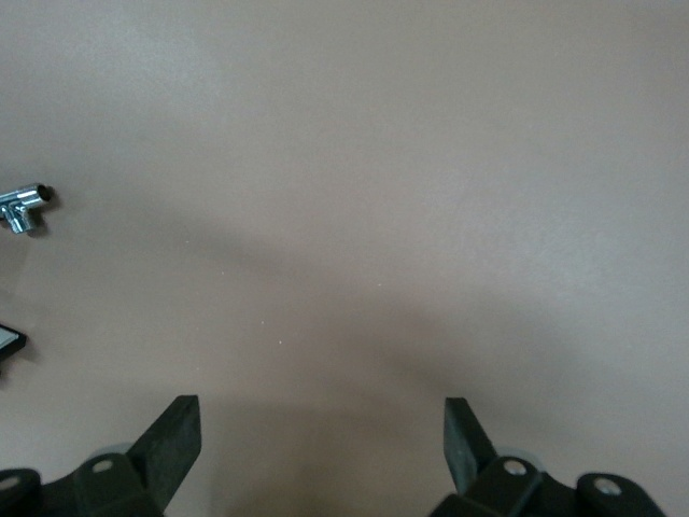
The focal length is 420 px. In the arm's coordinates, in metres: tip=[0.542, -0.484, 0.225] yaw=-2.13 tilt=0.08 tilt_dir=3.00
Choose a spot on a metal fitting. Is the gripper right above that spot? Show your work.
Metal fitting: pixel (22, 205)
Spot straight below the gripper: (329, 290)
Offset right in the picture ≈ -0.262 m
Offset up in the picture ≈ 0.087 m
Picture right, in the arm's axes = (cos(yaw), sin(yaw)) = (cos(-2.13), sin(-2.13)) = (-0.531, -0.848)
Picture up, in the arm's axes = (-sin(yaw), cos(yaw)) = (0.848, -0.531)
Move = offset right × picture right + offset up × picture up = -0.262 × (-0.531, -0.848) + 0.087 × (0.848, -0.531) = (0.213, 0.176) m
New position = tip + move = (0.542, -0.484) + (0.213, 0.176) = (0.755, -0.308) m
Length of the move = √(0.213² + 0.176²) = 0.276 m
Lined up (within 0.02 m)? 0.276 ≥ 0.02, so no
